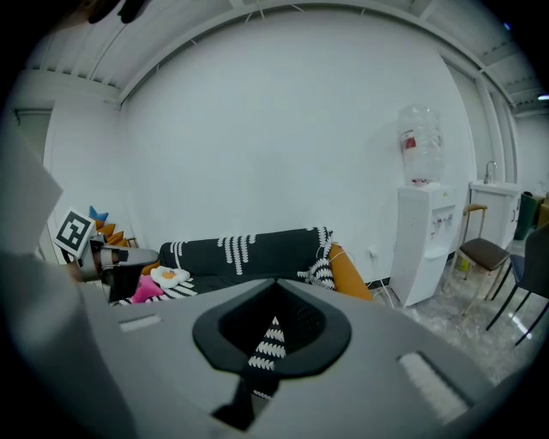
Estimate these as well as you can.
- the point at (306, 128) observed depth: 688 mm.
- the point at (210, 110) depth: 723 mm.
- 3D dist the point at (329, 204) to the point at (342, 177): 183 mm.
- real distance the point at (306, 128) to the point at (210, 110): 705 mm.
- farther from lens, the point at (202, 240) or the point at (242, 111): The point at (202, 240).
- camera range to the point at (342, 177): 727 mm.
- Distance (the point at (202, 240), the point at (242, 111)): 996 mm.
